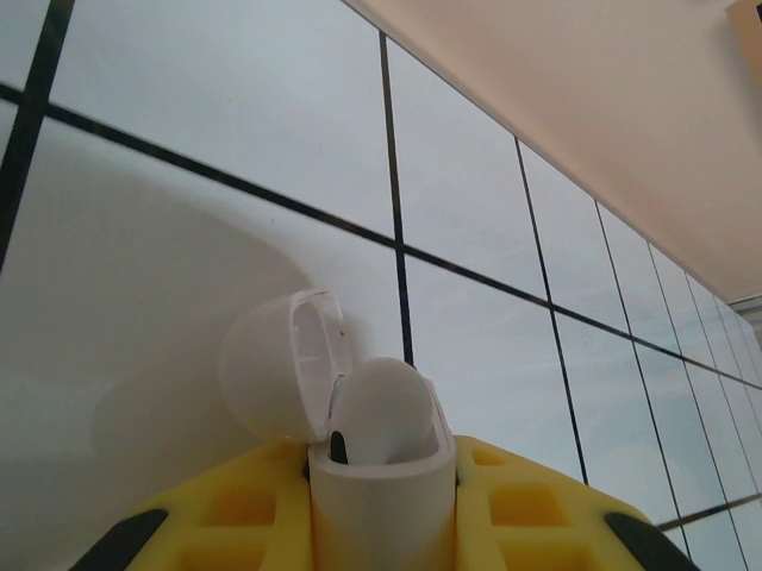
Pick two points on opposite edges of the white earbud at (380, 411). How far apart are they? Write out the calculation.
Real size ≈ 1.4 cm
Edges: (332, 411), (432, 411)
Size in the image = 432 − 332 = 100 px
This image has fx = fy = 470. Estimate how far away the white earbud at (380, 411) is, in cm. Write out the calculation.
Depth = focal length × real size ÷ size in the image = 470 × 1.4 ÷ 100 = 6.6 cm
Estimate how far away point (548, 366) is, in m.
0.199
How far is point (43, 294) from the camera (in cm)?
8.1
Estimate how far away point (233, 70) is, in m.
0.128
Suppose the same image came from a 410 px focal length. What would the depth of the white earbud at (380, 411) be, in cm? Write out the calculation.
Depth = focal length × real size ÷ size in the image = 410 × 1.4 ÷ 100 = 5.7 cm
